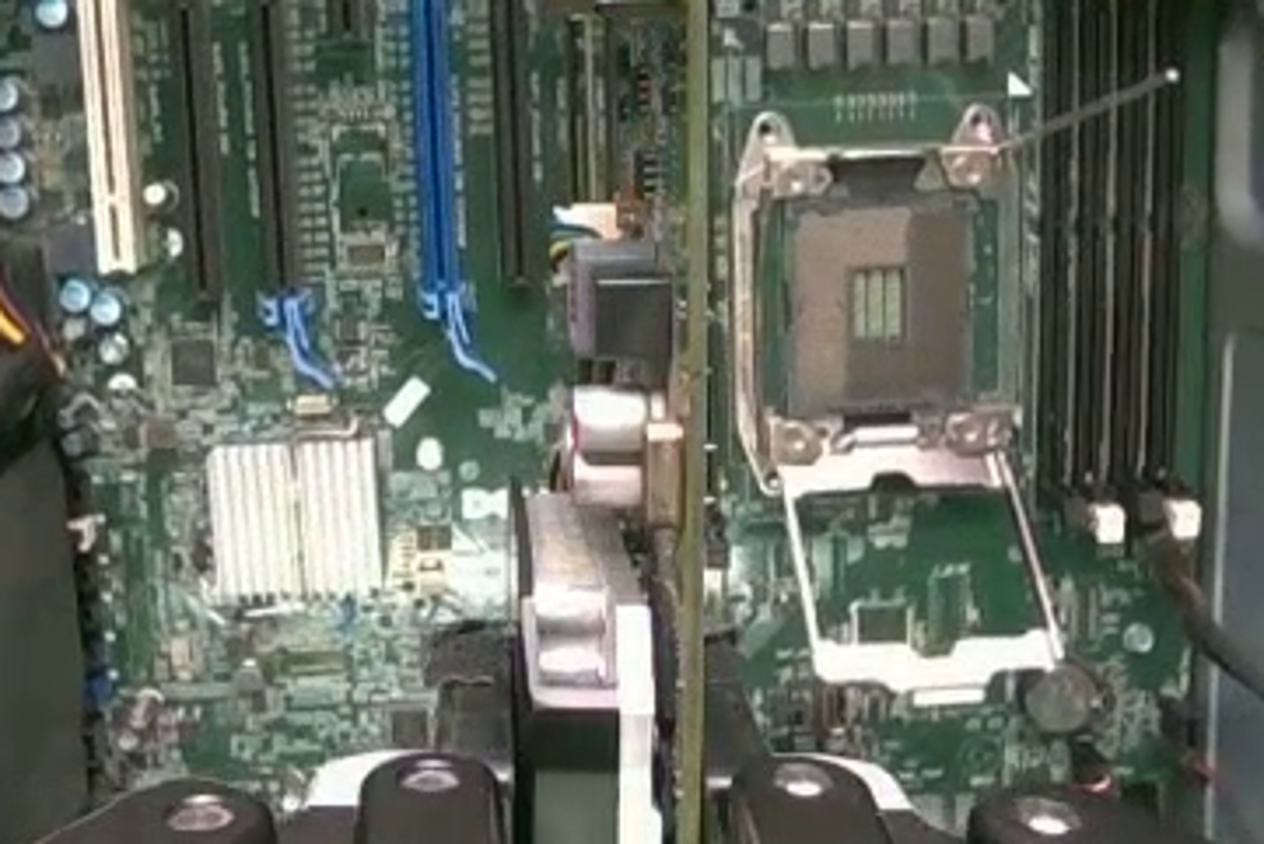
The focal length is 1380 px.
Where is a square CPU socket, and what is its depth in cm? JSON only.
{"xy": [877, 344], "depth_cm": 36.9}
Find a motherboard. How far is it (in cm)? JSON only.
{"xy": [348, 152], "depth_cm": 36.0}
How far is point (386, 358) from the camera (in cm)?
36.7
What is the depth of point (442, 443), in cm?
37.1
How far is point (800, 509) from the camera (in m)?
0.377
